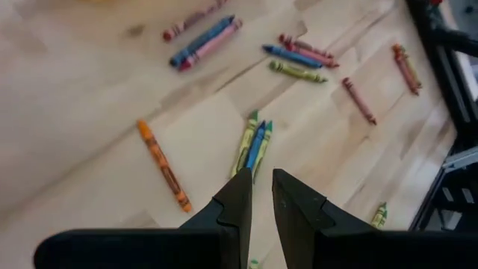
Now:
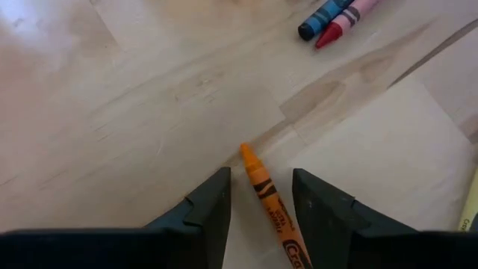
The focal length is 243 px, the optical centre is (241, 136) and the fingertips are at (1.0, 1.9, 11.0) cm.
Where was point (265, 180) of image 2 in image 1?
[151, 137]
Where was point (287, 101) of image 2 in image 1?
[163, 98]
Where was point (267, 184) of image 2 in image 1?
[152, 139]
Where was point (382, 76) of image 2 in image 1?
[209, 88]
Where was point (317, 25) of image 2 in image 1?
[178, 60]
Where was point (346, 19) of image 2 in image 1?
[192, 59]
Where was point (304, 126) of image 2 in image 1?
[171, 111]
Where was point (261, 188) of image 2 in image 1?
[149, 141]
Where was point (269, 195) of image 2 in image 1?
[154, 145]
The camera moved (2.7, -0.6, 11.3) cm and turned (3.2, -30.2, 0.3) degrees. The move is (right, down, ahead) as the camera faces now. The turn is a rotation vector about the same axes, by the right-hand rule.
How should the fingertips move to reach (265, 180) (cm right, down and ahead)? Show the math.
In image 1: (151, 137)
Lens distortion: small
With the camera's turn undone = (151, 137) rotated by (-3.2, 30.2, -0.3) degrees = (283, 151)
Disparity in y = 151 - 180 = -29 px
Pixels from centre = 151 - 136 = 15 px
Depth = (focal length · move down - pixels from centre · move ahead) / disparity = (243 · (-0.6) - 15 · 11.3) / (-29) = (-145.8 - 169.5) / (-29) = -315.3 / (-29) = 10.9 cm
Right of the camera = (x - centre x) · depth / focal length = (265 - 241) · 10.9 / 243 = 1.1 cm
Down from the camera = (y - centre y) · depth / focal length = (180 - 136) · 10.9 / 243 = 2.0 cm
From the fingertips = (right, down, depth) - fingertips = (1.1, 2.0, 10.9) - (1.0, 1.9, 11.0) = (0.1, 0.1, -0.1) cm
Between the fingers? yes
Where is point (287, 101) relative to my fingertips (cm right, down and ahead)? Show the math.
In image 1: (163, 98)
Lens distortion: small, but there's too little parallax to triangulate reliably
Depth by eye ≈ 11.4 cm
Right of the camera = (x - centre x) · depth / focal length = (287 - 241) · 11.4 / 243 = 2.2 cm
Down from the camera = (y - centre y) · depth / focal length = (101 - 136) · 11.4 / 243 = -1.6 cm
From the fingertips = (right, down, depth) - fingertips = (2.2, -1.6, 11.4) - (1.0, 1.9, 11.0) = (1.2, -3.5, 0.4) cm
Between the fingers? no
